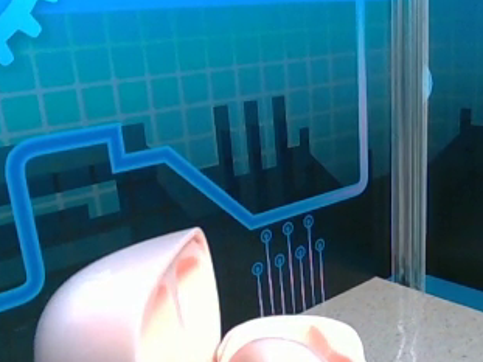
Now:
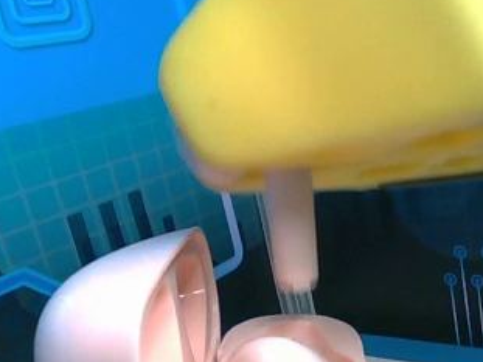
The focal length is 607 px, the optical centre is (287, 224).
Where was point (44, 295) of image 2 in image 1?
[180, 178]
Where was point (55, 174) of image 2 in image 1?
[210, 63]
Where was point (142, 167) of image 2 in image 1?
[290, 73]
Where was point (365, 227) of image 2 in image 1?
out of view
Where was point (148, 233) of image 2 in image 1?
[283, 140]
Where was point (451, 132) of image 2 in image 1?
moved
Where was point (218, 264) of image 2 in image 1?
[342, 187]
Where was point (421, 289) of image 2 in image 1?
out of view
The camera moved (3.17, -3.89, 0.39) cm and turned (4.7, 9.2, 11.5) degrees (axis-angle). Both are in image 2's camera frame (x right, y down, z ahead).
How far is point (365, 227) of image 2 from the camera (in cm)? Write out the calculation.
Match in image 1: out of view, so can't triangulate
Depth ~ 85.0 cm
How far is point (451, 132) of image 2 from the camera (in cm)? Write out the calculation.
Match in image 1: it moved, so can't triangulate
Depth ~ 6.3 cm
